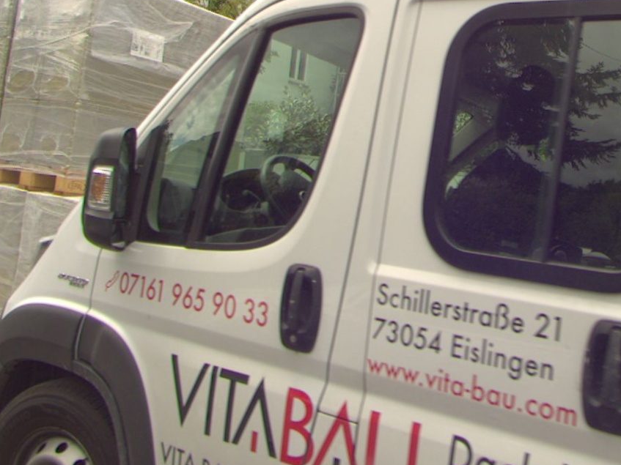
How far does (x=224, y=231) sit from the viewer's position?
246 cm

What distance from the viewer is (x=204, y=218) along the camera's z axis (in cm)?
232

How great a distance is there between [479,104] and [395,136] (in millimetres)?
247

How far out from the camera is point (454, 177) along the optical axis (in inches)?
71.6

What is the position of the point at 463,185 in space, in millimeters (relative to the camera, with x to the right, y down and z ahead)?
(406, -121, 1893)

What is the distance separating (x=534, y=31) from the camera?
66.6 inches

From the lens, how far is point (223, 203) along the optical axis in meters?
2.38

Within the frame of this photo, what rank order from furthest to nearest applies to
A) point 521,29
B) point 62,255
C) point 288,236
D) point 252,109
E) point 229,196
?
point 62,255, point 229,196, point 252,109, point 288,236, point 521,29

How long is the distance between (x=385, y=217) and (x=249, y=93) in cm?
66

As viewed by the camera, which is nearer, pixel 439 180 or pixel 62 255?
pixel 439 180

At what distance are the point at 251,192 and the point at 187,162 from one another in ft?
1.39

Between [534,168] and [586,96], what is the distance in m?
0.46

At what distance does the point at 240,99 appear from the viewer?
2240 mm

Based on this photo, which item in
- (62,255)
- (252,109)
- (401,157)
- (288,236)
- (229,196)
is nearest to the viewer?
(401,157)

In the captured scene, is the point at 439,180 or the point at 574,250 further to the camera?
the point at 439,180

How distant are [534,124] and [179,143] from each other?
1.17 m

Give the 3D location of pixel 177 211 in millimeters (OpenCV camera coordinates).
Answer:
(-423, -67, 2456)

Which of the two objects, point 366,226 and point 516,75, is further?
point 366,226

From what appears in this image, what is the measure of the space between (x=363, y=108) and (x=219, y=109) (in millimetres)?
583

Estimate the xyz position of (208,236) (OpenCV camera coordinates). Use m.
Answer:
(-0.32, 0.01, 2.43)

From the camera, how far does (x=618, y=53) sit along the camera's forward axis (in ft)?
4.83

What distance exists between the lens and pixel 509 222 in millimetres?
1588

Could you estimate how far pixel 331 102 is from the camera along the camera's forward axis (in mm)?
1854
